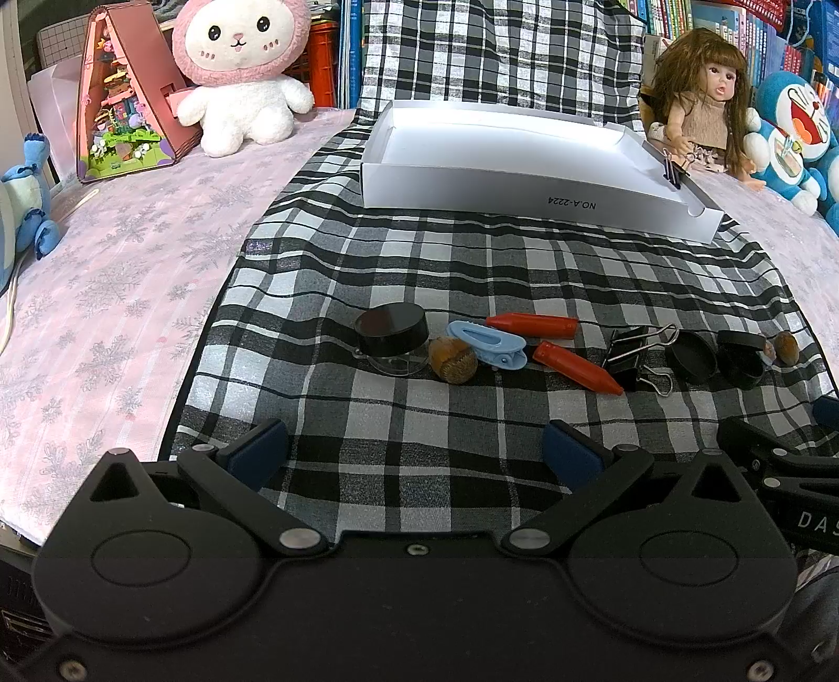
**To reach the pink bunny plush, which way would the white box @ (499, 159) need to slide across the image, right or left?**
Left.

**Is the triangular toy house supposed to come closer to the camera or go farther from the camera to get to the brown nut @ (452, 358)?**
Closer.

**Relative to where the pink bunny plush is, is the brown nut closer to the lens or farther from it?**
Closer.

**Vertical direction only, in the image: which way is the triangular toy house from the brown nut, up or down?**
Up.

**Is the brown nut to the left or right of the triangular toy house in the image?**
Right.

